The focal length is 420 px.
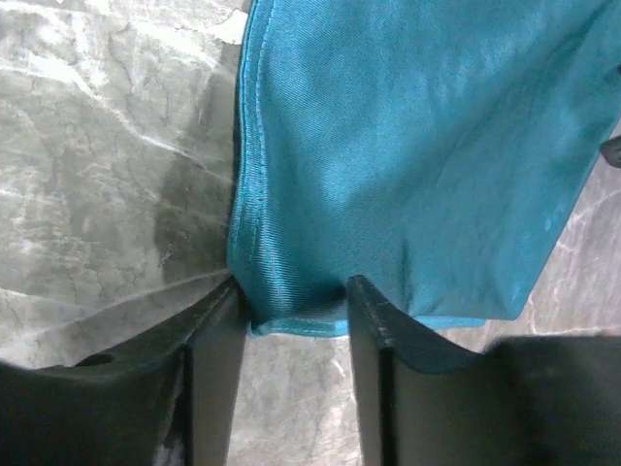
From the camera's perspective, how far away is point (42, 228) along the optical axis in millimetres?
116

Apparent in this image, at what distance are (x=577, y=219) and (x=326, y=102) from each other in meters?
0.277

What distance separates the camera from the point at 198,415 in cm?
7.4

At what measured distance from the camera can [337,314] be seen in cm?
17.9

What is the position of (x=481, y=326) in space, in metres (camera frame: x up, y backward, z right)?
(-0.065, -0.289, 0.118)

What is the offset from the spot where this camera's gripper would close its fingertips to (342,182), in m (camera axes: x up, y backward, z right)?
(0.038, -0.019, 0.017)

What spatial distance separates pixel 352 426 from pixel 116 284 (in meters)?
0.161

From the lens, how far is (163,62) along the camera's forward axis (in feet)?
0.395

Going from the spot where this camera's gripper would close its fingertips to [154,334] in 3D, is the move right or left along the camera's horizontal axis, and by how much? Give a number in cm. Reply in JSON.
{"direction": "left", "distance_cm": 3.0}

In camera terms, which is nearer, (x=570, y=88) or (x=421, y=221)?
(x=421, y=221)

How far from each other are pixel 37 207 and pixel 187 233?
0.044 meters

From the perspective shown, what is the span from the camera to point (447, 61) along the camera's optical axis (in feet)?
0.602

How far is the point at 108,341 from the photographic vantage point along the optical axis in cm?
13.6

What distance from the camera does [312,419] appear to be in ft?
0.696

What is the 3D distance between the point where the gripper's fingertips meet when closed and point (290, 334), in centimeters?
4.4

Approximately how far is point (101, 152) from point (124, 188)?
12 mm

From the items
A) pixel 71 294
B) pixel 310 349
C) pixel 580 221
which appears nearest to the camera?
pixel 71 294

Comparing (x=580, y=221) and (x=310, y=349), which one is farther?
(x=580, y=221)

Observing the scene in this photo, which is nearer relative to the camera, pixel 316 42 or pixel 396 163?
pixel 316 42

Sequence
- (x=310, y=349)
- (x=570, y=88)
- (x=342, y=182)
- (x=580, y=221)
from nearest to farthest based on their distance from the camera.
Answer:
(x=342, y=182), (x=310, y=349), (x=570, y=88), (x=580, y=221)

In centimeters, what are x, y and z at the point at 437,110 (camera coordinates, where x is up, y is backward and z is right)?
(5.5, -18.6, 5.6)

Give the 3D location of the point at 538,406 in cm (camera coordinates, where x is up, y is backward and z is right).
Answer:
(-1.3, -3.1, 1.7)

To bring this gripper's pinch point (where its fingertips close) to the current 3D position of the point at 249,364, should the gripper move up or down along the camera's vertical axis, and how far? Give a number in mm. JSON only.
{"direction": "down", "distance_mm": 37}

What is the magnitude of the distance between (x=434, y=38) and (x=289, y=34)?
7.2 centimetres

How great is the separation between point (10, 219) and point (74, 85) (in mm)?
39

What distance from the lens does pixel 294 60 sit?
5.62 inches

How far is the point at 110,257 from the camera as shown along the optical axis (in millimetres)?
129
